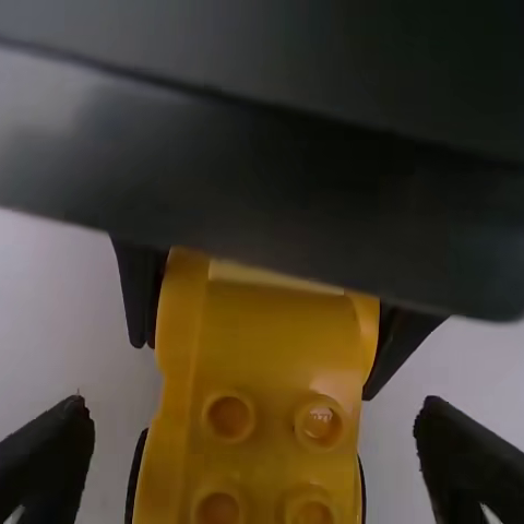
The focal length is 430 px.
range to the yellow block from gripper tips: 2 centimetres
